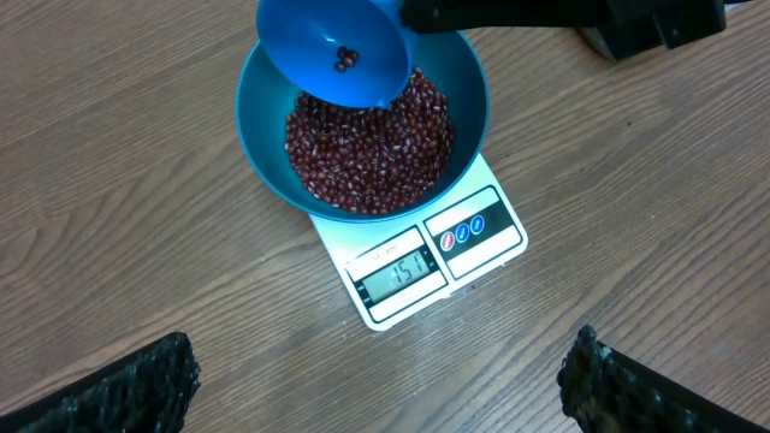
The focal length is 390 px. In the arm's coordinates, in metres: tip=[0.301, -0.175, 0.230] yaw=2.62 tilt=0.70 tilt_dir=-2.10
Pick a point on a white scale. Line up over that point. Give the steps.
White scale: at (410, 257)
Going straight down, the gripper lands at: (381, 326)
Error right in the picture: about 0.023 m
Error up in the picture: about 0.055 m
Picture right, in the arm's axes = (cos(yaw), sin(yaw)) = (cos(2.62), sin(2.62)) = (-0.867, 0.498)
Picture up, in the arm's axes = (-sin(yaw), cos(yaw)) = (-0.498, -0.867)
Move = error right * picture right + error up * picture up = 0.023 * (-0.867, 0.498) + 0.055 * (-0.498, -0.867) = (-0.047, -0.036) m
New position = tip + move = (0.301, -0.175) + (-0.047, -0.036) = (0.254, -0.211) m
Length of the move = sqrt((-0.047)^2 + (-0.036)^2) = 0.059 m
Lined up already (within 0.02 m)? 0.059 >= 0.02, so no
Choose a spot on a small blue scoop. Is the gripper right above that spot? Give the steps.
Small blue scoop: at (306, 28)
Going straight down, the gripper lands at: (381, 326)
Error right in the picture: about -0.045 m
Error up in the picture: about 0.164 m
Picture right, in the arm's axes = (cos(yaw), sin(yaw)) = (cos(2.62), sin(2.62)) = (-0.867, 0.498)
Picture up, in the arm's axes = (-sin(yaw), cos(yaw)) = (-0.498, -0.867)
Move = error right * picture right + error up * picture up = -0.045 * (-0.867, 0.498) + 0.164 * (-0.498, -0.867) = (-0.043, -0.165) m
New position = tip + move = (0.301, -0.175) + (-0.043, -0.165) = (0.258, -0.340) m
Length of the move = sqrt((-0.043)^2 + (-0.165)^2) = 0.171 m
Lined up (within 0.02 m)? 0.171 >= 0.02, so no
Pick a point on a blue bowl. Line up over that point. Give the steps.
Blue bowl: at (448, 60)
Going straight down, the gripper lands at: (381, 326)
Error right in the picture: about 0.047 m
Error up in the picture: about 0.195 m
Picture right, in the arm's axes = (cos(yaw), sin(yaw)) = (cos(2.62), sin(2.62)) = (-0.867, 0.498)
Picture up, in the arm's axes = (-sin(yaw), cos(yaw)) = (-0.498, -0.867)
Move = error right * picture right + error up * picture up = 0.047 * (-0.867, 0.498) + 0.195 * (-0.498, -0.867) = (-0.138, -0.146) m
New position = tip + move = (0.301, -0.175) + (-0.138, -0.146) = (0.163, -0.321) m
Length of the move = sqrt((-0.138)^2 + (-0.146)^2) = 0.201 m
Lined up already (within 0.02 m)? 0.201 >= 0.02, so no
